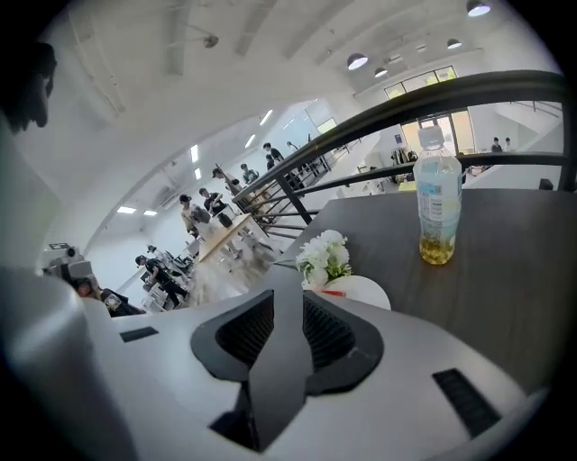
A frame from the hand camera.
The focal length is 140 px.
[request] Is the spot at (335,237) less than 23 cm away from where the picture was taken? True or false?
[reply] False.
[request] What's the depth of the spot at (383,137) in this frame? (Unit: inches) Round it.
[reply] I'd say 170 in.
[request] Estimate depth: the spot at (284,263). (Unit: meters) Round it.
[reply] 0.44 m from the camera.
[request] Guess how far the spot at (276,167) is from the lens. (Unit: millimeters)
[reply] It's roughly 843 mm from the lens.
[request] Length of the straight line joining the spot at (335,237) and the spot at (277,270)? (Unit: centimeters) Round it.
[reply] approx 22 cm
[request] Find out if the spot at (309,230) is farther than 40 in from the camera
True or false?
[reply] False.
